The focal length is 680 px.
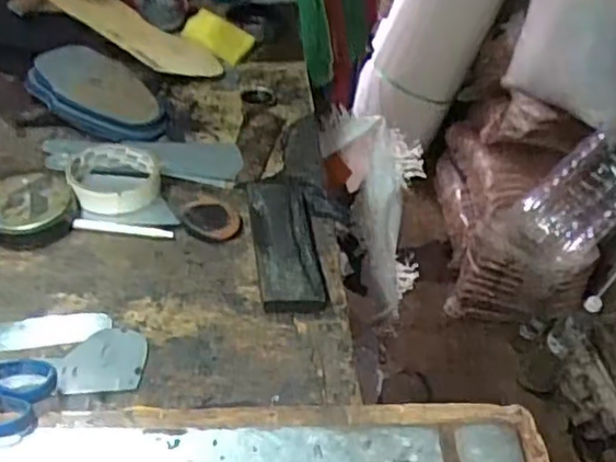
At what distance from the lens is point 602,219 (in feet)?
5.354

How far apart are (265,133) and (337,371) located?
340 millimetres

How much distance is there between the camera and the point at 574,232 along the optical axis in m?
1.627

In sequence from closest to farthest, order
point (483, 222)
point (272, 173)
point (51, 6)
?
point (272, 173) < point (51, 6) < point (483, 222)

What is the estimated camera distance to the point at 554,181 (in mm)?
1600

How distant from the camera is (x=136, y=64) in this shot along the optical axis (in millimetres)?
816

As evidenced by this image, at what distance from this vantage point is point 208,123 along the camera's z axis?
2.592ft

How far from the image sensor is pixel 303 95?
84.4 centimetres

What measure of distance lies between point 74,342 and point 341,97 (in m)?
0.631

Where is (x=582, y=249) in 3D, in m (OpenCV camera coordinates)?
(0.663, 0.044, 1.644)

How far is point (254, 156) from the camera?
0.747 meters

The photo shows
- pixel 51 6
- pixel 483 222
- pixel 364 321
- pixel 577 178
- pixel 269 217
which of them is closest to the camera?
pixel 269 217

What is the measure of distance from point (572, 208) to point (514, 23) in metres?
0.658

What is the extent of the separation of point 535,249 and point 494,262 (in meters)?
0.102

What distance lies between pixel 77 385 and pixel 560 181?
1356 mm

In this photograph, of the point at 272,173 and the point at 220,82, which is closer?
the point at 272,173

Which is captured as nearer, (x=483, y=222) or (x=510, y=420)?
(x=510, y=420)

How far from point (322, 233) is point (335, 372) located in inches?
6.34

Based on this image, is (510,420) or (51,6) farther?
(51,6)

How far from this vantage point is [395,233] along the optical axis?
991mm

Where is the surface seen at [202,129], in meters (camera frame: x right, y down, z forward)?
(-0.119, -0.114, 0.779)

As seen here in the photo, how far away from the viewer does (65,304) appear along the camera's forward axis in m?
0.549

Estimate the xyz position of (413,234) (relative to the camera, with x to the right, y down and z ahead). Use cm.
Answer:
(30.2, 1.1, 196.4)
